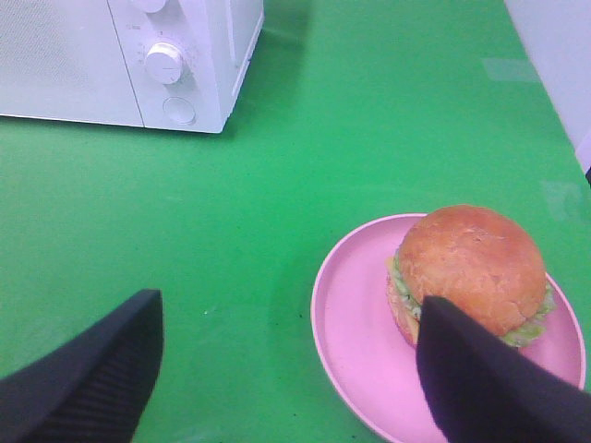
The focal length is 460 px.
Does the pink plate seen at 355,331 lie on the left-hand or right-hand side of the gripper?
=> right
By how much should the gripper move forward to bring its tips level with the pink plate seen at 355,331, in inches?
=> 8.5 inches
